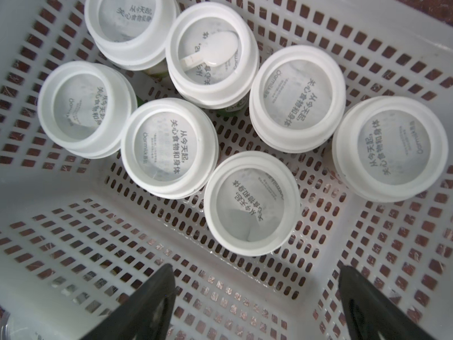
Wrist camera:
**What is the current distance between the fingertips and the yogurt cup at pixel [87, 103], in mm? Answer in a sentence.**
The gap between the jaw tips and the yogurt cup at pixel [87, 103] is about 177 mm.

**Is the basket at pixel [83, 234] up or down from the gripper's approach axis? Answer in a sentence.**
For pointing at the basket at pixel [83, 234], the required vertical shift in the tool frame is down.

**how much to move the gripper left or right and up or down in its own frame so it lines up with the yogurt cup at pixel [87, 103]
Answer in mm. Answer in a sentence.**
In the gripper frame, pointing the fingers straight at the yogurt cup at pixel [87, 103] calls for a shift of 136 mm to the left and 62 mm up.

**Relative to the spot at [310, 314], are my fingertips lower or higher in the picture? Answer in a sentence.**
The fingertips are higher in the picture.

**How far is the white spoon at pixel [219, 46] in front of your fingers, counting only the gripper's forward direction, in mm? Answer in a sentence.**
Projected onto the approach axis, the distance from the fingertips to the white spoon at pixel [219, 46] comes to 105 mm.

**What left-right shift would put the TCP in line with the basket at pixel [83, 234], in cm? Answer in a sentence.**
Compared with the fingertips, the basket at pixel [83, 234] sits off to the side by 15.8 cm to the left.

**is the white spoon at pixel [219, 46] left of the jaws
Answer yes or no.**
yes

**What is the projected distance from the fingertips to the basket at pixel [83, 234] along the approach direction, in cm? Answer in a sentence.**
Along the tool axis, the basket at pixel [83, 234] sits beyond the tool tip by 6.6 cm.

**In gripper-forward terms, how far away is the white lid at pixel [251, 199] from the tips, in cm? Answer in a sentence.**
The axial distance from the jaws to the white lid at pixel [251, 199] is 5.5 cm.

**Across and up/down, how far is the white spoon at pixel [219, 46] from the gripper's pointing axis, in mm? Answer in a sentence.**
In the end effector's frame, pointing the fingers straight at the white spoon at pixel [219, 46] calls for a shift of 29 mm to the left and 99 mm up.

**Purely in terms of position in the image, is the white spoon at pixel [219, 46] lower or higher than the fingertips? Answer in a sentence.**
In the image, the white spoon at pixel [219, 46] appears higher than the fingertips.

